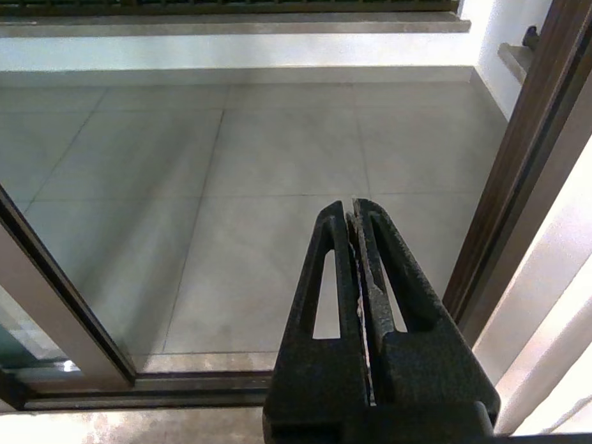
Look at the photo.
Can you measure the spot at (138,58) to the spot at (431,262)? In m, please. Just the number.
1.59
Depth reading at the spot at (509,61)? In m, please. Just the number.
1.54
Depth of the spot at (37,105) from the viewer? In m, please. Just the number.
1.86
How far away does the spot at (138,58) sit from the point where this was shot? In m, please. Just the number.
1.93
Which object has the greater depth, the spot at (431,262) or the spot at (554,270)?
spot at (431,262)
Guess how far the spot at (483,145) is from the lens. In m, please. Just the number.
1.55
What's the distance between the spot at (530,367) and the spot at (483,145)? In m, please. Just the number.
1.19
